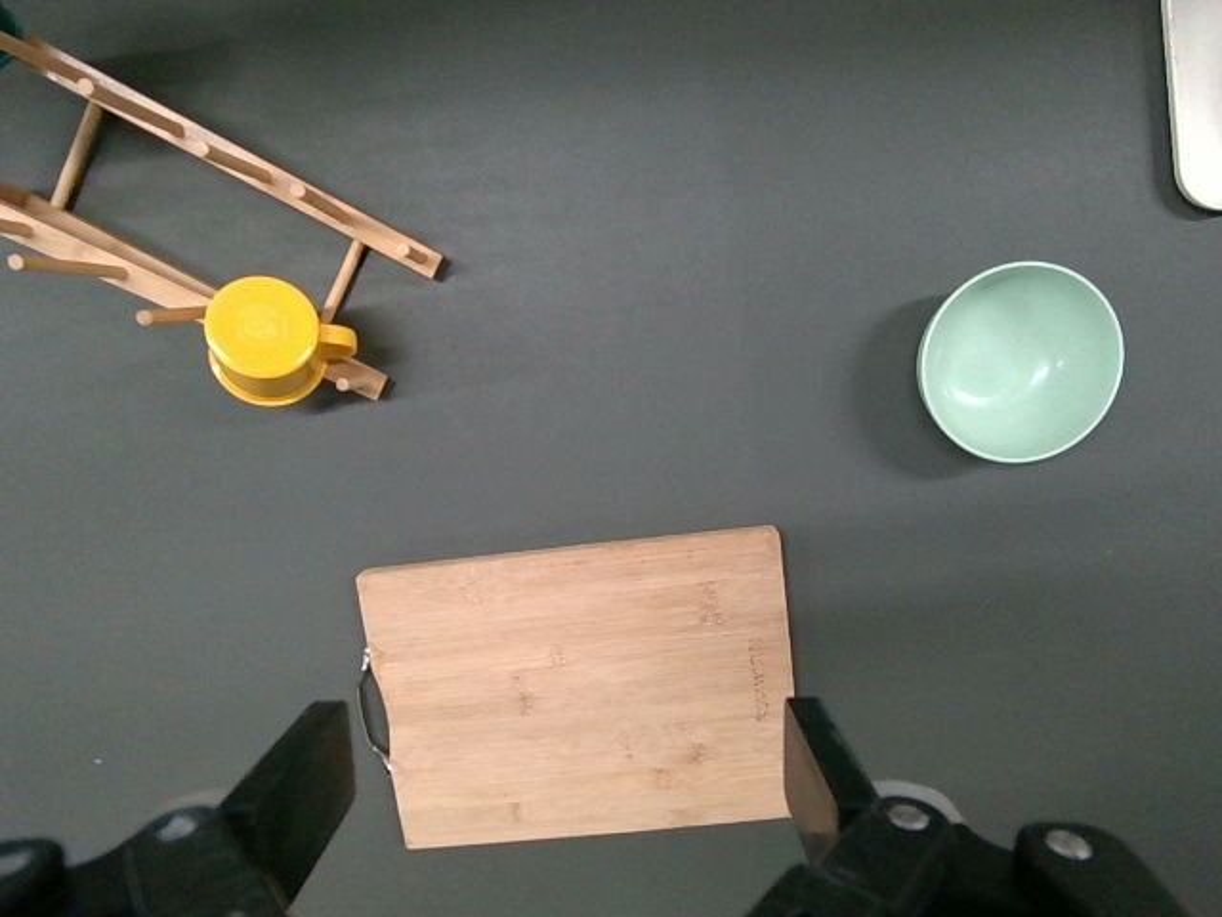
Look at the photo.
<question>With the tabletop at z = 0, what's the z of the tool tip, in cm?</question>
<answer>The drop is 41.0 centimetres.</answer>
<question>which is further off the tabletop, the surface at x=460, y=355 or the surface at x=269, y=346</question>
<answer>It's the surface at x=269, y=346.</answer>
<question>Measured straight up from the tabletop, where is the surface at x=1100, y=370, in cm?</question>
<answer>Its height is 4.2 centimetres.</answer>
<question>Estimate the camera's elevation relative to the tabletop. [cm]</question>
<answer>It's 56.4 centimetres up.</answer>
